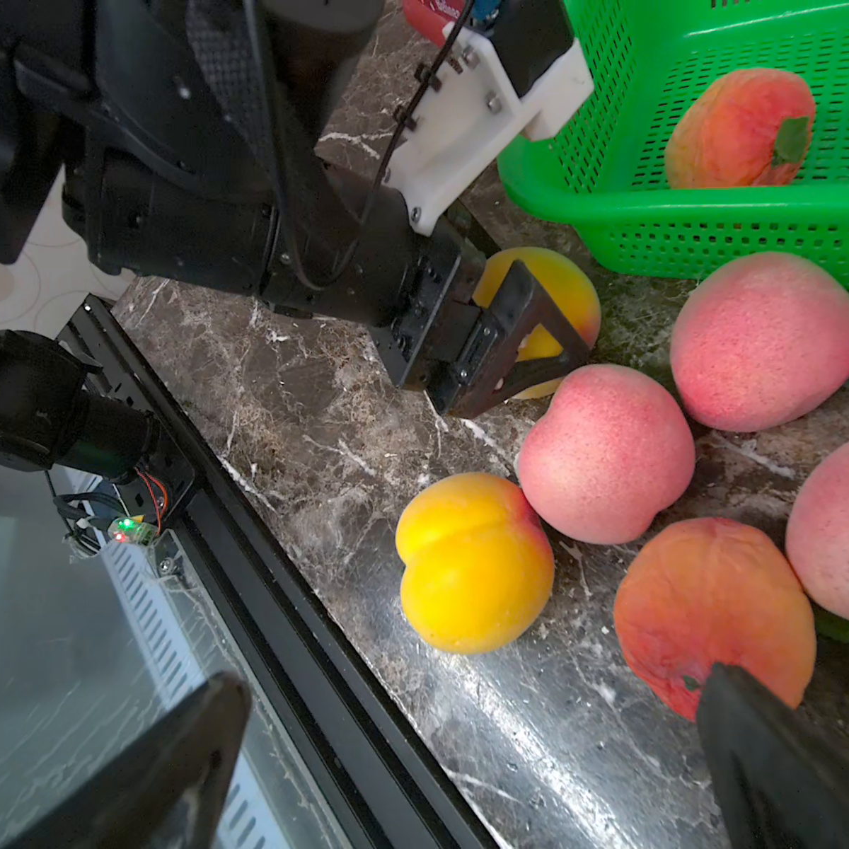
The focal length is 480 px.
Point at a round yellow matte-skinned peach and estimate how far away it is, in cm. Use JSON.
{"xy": [472, 543], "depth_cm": 21.5}
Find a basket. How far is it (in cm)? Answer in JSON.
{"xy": [675, 237], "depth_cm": 24.6}
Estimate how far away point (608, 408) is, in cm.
20.8
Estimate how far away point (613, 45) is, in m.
0.317
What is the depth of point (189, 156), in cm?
12.2
